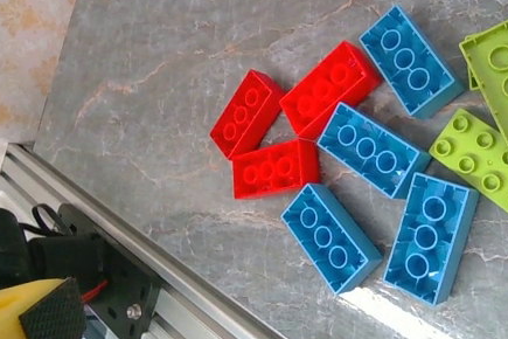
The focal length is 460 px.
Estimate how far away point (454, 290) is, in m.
0.25
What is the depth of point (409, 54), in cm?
27.1
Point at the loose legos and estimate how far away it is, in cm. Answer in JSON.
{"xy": [375, 147], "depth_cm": 26.9}
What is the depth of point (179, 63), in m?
0.44
